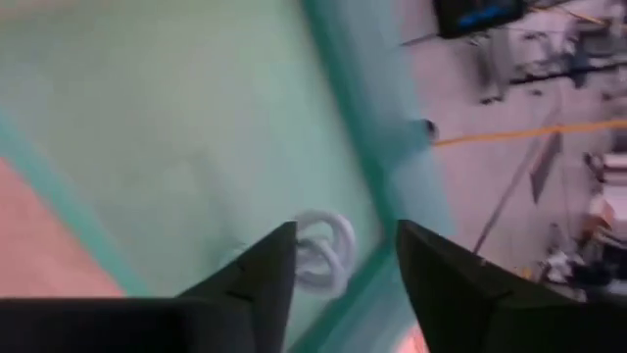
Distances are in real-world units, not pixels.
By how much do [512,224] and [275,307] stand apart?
11.019 ft

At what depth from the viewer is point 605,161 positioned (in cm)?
427.4

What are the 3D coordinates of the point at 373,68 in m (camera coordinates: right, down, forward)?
(0.039, -0.072, 0.208)

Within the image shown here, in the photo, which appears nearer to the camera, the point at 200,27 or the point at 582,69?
the point at 200,27

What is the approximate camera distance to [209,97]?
0.570 feet

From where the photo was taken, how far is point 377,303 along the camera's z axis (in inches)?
9.26

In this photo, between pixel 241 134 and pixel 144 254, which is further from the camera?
pixel 241 134

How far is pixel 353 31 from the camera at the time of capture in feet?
0.663

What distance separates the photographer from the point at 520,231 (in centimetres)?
300.9

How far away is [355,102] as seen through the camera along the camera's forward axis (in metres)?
0.229

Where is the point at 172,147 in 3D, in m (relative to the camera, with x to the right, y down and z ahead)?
(-0.073, -0.016, 0.162)

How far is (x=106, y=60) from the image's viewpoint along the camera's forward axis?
0.471 feet

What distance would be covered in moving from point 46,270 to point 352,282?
190 mm

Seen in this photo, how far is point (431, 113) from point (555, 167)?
259.5 cm

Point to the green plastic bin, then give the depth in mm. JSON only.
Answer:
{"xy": [176, 147], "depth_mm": 163}

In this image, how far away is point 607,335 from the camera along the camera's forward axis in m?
0.037

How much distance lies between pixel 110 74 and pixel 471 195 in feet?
8.195

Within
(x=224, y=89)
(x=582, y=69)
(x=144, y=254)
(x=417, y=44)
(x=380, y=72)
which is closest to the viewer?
(x=144, y=254)
